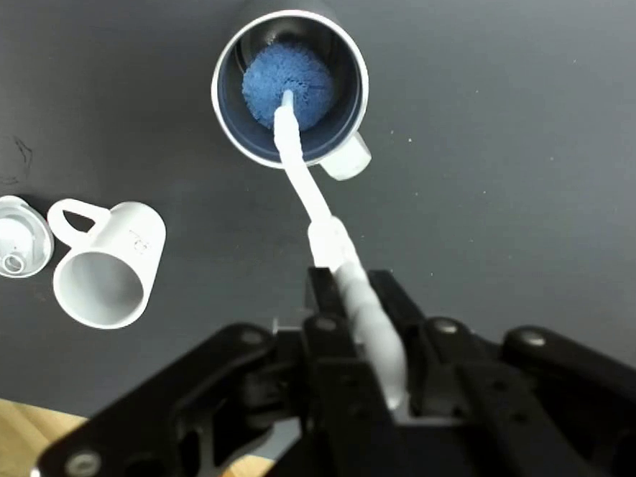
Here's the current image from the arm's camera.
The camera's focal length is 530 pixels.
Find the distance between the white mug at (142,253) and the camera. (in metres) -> It's 0.484m away.
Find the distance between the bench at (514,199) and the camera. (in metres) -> It's 0.551m away.
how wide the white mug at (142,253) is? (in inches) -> I'd put it at 3.5in.
